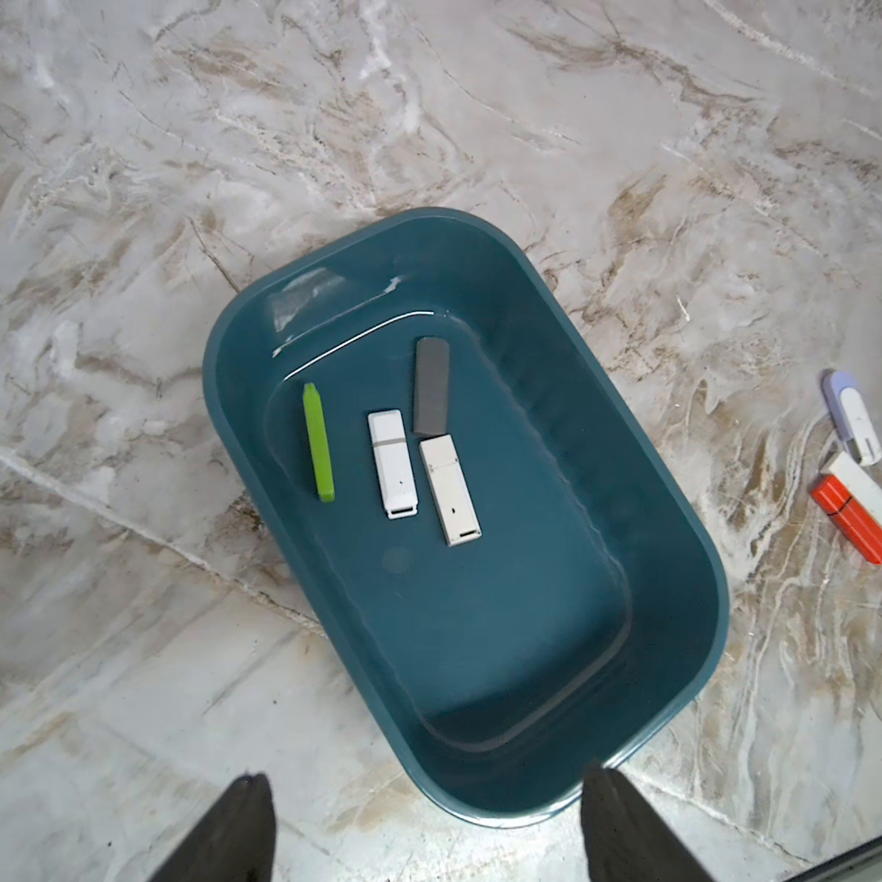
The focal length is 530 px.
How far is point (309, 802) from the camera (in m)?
0.251
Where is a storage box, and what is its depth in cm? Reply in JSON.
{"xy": [651, 510], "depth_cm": 26.2}
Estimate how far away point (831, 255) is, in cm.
37.3
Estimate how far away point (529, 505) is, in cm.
29.6
